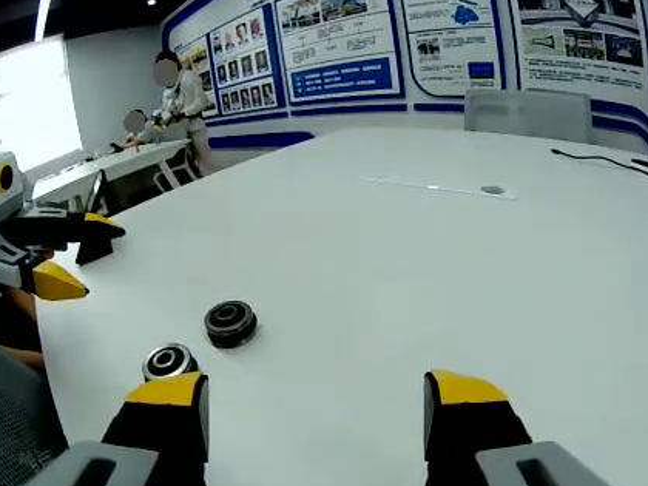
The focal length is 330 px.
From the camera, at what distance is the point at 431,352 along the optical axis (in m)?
0.216

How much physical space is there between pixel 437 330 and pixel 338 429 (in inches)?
4.27

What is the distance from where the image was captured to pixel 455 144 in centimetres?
81.4

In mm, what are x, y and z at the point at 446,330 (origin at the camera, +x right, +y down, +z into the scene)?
(94, 68, 233)

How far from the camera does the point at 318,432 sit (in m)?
0.172

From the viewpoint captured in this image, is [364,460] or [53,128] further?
[53,128]

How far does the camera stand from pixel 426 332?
23.6 centimetres

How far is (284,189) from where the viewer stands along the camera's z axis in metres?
0.622

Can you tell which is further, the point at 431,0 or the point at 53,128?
the point at 53,128

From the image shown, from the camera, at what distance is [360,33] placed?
208.3 cm

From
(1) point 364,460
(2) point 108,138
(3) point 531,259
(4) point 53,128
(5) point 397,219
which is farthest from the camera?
(2) point 108,138

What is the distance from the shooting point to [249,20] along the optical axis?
260.4 centimetres

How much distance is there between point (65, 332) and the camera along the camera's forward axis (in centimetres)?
26.9

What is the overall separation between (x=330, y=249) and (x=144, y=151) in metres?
1.987

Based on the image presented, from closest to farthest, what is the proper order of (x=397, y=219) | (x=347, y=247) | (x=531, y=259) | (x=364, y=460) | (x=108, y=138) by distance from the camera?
(x=364, y=460) → (x=531, y=259) → (x=347, y=247) → (x=397, y=219) → (x=108, y=138)

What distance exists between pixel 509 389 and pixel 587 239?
0.253 m

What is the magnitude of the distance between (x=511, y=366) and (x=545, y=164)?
58.0 centimetres

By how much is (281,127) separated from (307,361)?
3.092 meters

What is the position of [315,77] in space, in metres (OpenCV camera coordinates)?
(-0.068, -1.403, 2.532)

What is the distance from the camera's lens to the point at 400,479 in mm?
136

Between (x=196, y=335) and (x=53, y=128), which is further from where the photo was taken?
(x=53, y=128)

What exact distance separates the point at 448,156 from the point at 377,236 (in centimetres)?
43.0

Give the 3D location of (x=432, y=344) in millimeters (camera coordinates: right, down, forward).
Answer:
(80, 75, 223)
